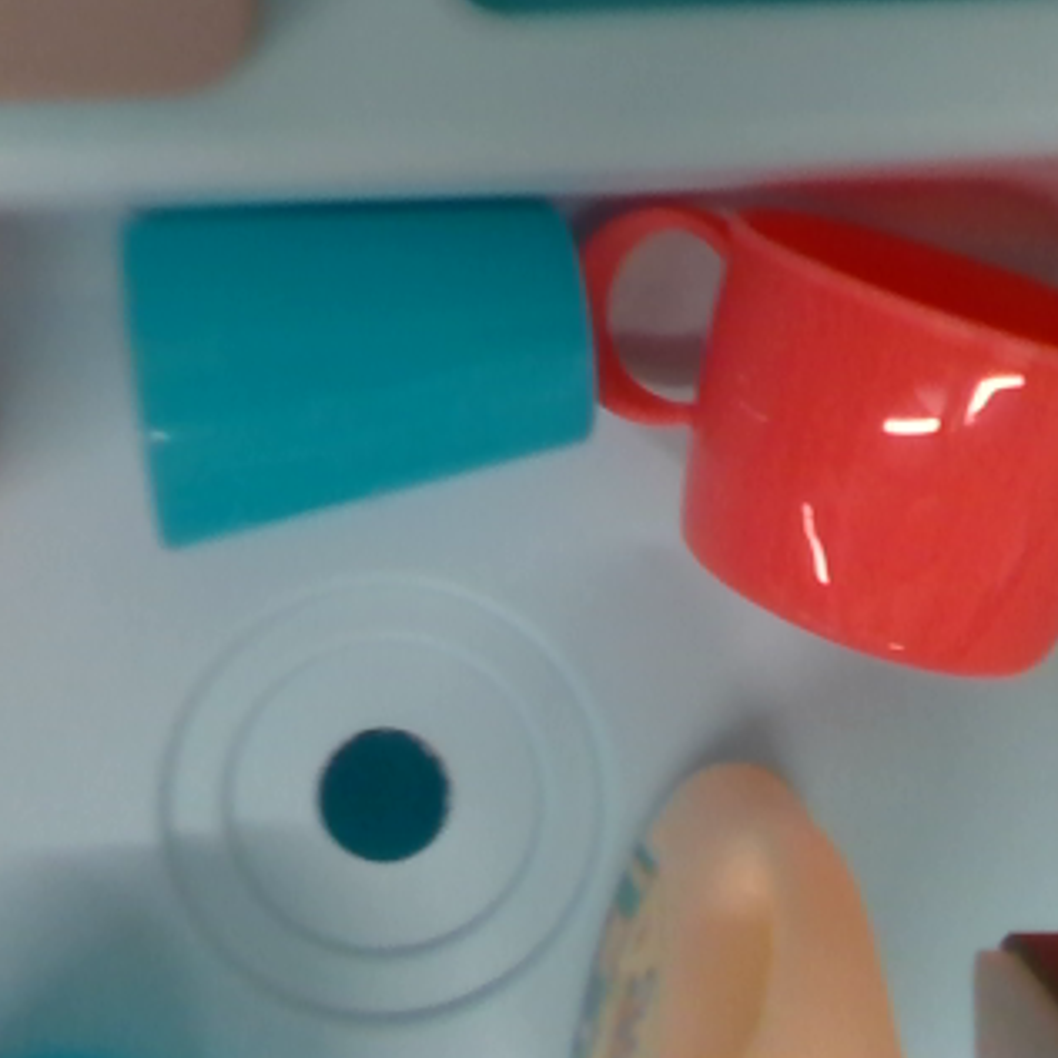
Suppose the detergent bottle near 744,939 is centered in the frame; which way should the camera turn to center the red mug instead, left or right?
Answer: right
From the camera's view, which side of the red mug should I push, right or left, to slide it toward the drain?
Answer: right
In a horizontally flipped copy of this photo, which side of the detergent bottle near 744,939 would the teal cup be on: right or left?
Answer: right
